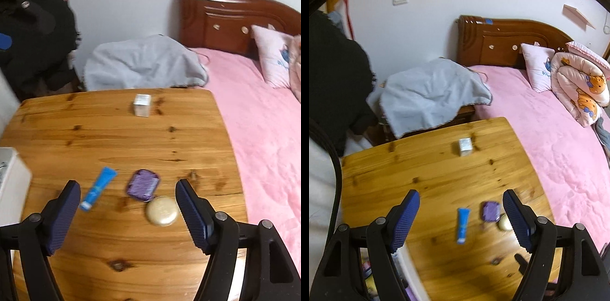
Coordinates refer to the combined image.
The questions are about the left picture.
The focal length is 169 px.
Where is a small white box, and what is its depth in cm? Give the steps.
Pixel: (142, 105)
Edge pixels: (141, 116), (142, 94)
Size in the image = √((142 - 141)² + (116 - 94)²) = 22 px
Real size ≈ 5.2 cm
Distance = focal length × real size / size in the image = 169 × 5.2 / 22 = 39.9 cm
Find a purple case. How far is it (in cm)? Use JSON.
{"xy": [142, 185], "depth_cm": 27.3}
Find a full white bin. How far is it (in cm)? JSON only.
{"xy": [12, 183], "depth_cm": 26.2}
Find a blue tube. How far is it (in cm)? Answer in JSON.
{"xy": [98, 188], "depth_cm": 28.5}
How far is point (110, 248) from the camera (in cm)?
22.5
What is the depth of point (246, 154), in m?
0.399
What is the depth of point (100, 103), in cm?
44.8
